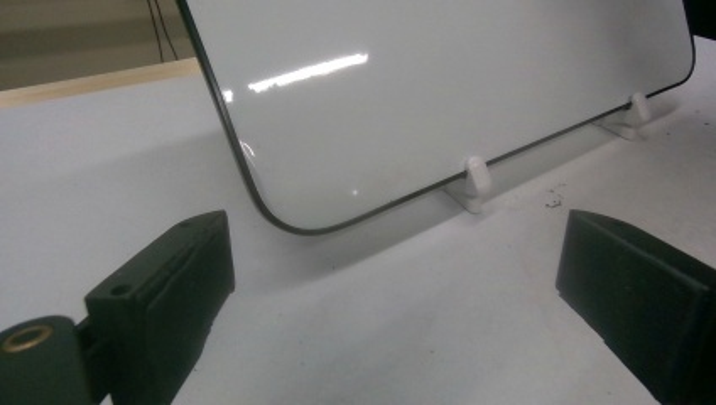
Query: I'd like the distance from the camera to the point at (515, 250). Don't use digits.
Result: two hundred eight millimetres
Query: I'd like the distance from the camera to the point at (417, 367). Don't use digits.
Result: one hundred sixty-one millimetres
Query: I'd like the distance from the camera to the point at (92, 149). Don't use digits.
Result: two hundred sixty-six millimetres
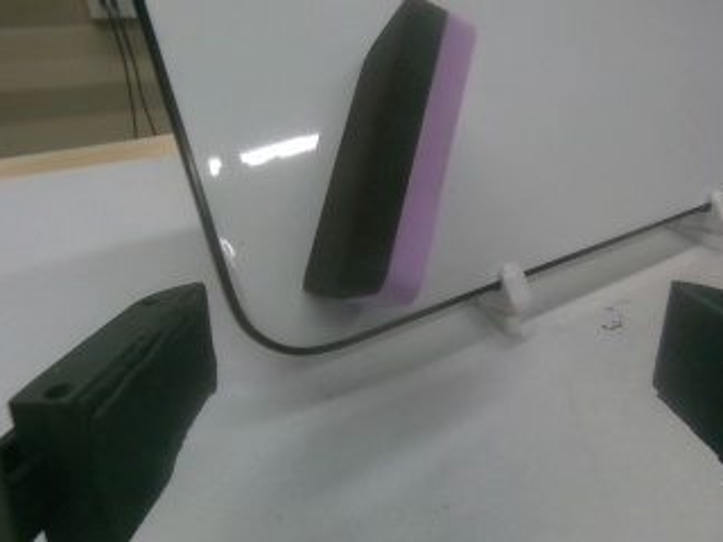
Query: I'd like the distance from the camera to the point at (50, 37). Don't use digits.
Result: one thousand ninety millimetres
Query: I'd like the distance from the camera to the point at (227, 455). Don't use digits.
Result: one hundred eighty-nine millimetres
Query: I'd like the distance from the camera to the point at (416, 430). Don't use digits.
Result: one hundred ninety-seven millimetres
